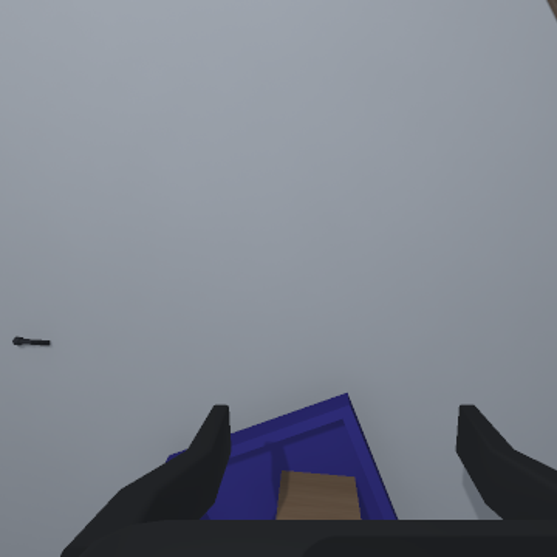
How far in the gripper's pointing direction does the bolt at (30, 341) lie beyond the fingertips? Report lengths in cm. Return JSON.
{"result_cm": 6.3}
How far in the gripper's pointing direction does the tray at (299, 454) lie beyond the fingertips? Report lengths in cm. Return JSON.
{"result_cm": 6.4}
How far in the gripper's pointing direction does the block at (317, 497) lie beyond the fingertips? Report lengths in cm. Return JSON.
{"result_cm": 4.4}
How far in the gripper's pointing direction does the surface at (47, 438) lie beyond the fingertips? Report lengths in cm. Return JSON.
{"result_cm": 6.7}
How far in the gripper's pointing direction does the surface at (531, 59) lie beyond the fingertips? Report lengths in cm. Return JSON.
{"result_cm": 6.8}
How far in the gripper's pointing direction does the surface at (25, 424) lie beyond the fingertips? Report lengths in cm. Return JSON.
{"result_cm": 6.7}
